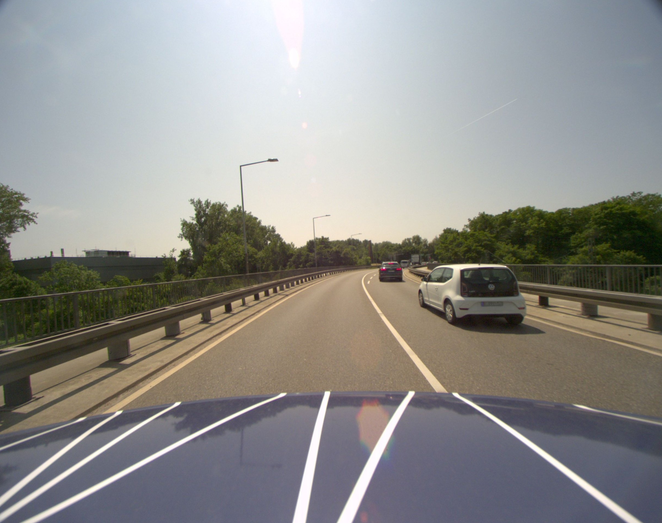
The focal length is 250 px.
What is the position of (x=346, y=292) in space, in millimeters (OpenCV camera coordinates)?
(837, 1817, 14459)

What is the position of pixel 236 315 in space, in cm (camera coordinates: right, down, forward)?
(-311, 177, 807)

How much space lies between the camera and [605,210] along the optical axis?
207ft

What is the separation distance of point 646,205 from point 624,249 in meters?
15.2

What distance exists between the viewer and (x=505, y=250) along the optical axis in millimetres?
65351

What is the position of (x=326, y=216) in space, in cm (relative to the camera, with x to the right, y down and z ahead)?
(-76, -667, 3721)

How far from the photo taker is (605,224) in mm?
63794

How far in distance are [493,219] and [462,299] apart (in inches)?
3549

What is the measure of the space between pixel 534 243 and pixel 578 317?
8211 centimetres

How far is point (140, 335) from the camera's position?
4.12 meters

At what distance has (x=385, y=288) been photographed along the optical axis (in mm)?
16200

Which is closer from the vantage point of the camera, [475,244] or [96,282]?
[96,282]

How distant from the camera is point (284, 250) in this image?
7029 centimetres

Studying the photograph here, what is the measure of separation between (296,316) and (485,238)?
7491 cm

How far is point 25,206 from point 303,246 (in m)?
80.6

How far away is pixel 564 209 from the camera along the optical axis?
73.5 m

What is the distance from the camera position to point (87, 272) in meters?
47.0

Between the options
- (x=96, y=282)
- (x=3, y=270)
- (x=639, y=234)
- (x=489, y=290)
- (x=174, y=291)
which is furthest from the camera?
(x=3, y=270)

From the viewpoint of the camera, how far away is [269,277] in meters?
20.1

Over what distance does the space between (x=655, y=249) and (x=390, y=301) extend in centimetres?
8953

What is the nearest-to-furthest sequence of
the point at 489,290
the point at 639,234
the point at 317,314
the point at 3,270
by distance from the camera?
1. the point at 489,290
2. the point at 317,314
3. the point at 639,234
4. the point at 3,270

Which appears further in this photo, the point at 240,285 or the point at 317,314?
the point at 240,285

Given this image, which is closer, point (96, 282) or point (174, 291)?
point (174, 291)
